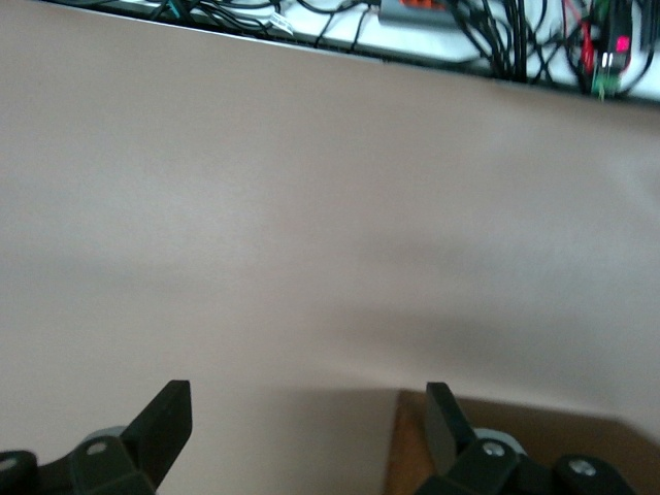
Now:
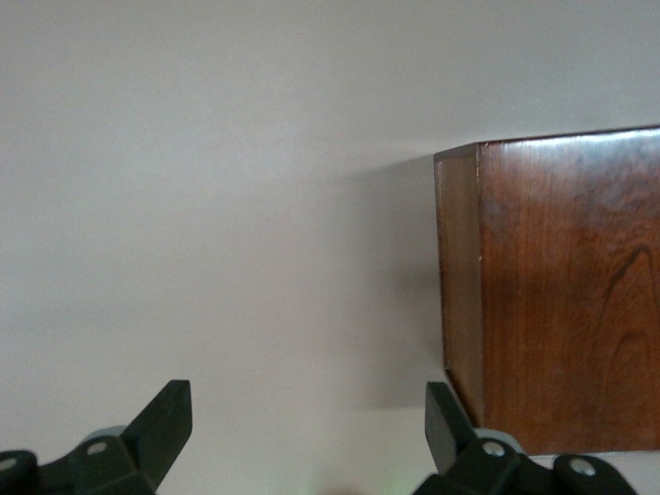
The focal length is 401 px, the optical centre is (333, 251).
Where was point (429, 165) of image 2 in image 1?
[391, 401]
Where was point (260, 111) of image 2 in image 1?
[187, 281]
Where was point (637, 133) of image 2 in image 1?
out of view
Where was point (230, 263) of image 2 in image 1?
hidden
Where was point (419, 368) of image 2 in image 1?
out of view
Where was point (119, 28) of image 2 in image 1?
[26, 129]
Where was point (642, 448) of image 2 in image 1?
out of view
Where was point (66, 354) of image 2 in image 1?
out of view
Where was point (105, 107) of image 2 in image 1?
out of view
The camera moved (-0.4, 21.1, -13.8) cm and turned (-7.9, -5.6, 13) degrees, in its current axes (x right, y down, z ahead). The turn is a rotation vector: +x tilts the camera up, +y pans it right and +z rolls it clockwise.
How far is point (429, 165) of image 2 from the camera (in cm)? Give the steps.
In image 1: (391, 401)
Lens distortion: small
Without the rotation = (391, 401) rotated by (7.9, 5.6, -13) degrees = (454, 323)
Parallax in y = 323 - 165 = 158 px
Pixels from centre = 323 - 251 = 72 px
Depth = (focal length * move down - pixels from centre * move ahead) / parallax = (401 * 21.1 - 72 * (-13.8)) / 158 = (8461.1 - (-993.6)) / 158 = 9454.7 / 158 = 59.8 cm
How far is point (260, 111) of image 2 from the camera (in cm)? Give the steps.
In image 1: (187, 281)
Lens distortion: small
Without the rotation = (187, 281) rotated by (7.9, 5.6, -13) degrees = (234, 253)
Parallax in y = 253 - 111 = 142 px
Pixels from centre = 253 - 251 = 2 px
Depth = (focal length * move down - pixels from centre * move ahead) / parallax = (401 * 21.1 - 2 * (-13.8)) / 142 = (8461.1 - (-27.6)) / 142 = 8488.7 / 142 = 59.8 cm
